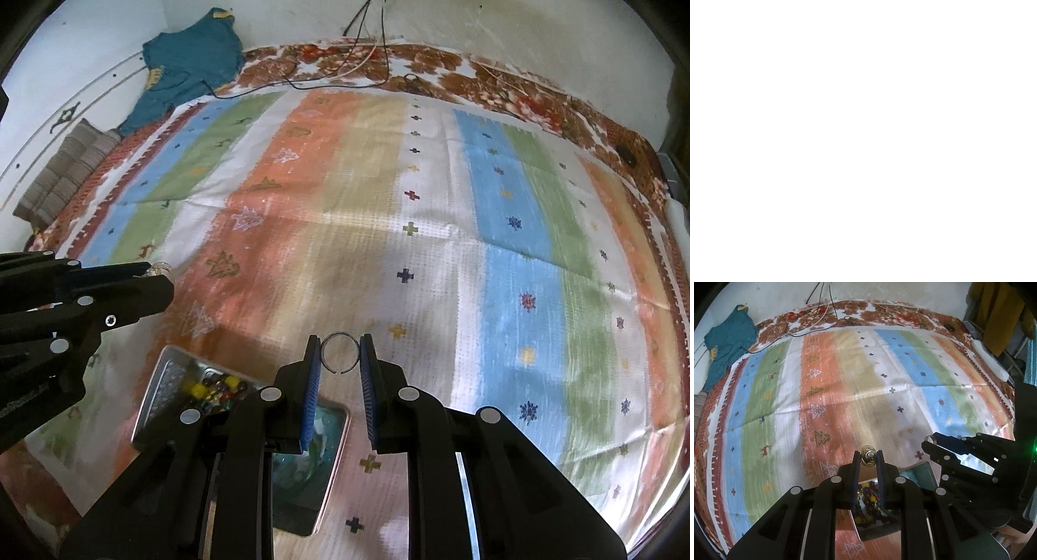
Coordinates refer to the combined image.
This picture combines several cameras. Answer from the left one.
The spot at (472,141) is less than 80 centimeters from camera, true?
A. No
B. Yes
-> B.
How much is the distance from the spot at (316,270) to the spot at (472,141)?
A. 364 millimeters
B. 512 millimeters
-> A.
